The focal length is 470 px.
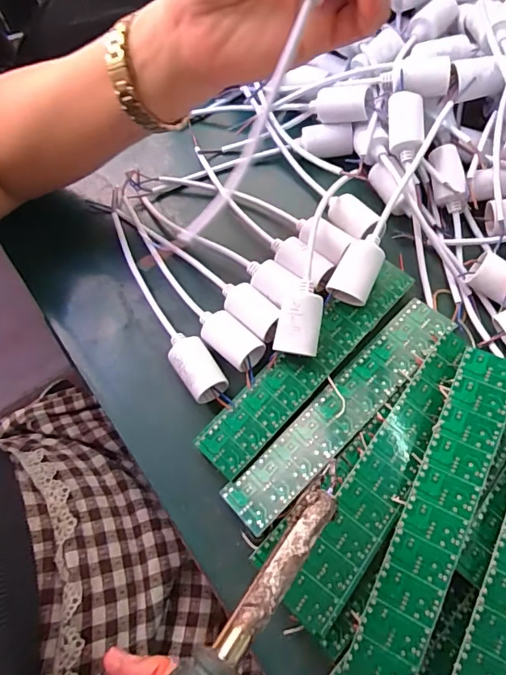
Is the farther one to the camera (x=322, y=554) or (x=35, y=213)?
(x=35, y=213)

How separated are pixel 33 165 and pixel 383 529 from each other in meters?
0.341

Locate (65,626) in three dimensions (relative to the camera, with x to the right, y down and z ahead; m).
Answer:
(-0.122, 0.188, 0.322)

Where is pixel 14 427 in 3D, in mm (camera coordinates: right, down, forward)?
(-228, 85, 467)

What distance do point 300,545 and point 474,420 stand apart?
141 millimetres

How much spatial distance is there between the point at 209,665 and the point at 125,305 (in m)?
0.262

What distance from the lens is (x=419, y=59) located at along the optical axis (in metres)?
0.381

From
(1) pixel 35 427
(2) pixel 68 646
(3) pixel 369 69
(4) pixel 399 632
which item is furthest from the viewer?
(1) pixel 35 427

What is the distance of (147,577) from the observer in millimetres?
376

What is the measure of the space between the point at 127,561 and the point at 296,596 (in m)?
0.152

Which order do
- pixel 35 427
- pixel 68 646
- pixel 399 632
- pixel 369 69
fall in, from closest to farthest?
pixel 399 632 < pixel 68 646 < pixel 369 69 < pixel 35 427

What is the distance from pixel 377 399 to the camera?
333 mm

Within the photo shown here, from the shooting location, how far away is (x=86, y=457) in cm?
42.3

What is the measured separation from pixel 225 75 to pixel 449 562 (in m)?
0.296

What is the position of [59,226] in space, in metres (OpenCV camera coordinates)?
(-0.170, -0.099, 0.421)

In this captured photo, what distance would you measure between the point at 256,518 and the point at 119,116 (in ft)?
0.879

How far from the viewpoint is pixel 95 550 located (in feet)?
1.191

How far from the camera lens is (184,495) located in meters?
0.334

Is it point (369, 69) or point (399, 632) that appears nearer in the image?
point (399, 632)

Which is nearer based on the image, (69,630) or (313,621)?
(313,621)

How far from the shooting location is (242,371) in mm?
352

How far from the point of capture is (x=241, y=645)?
208 mm

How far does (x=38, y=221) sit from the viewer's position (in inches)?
16.52
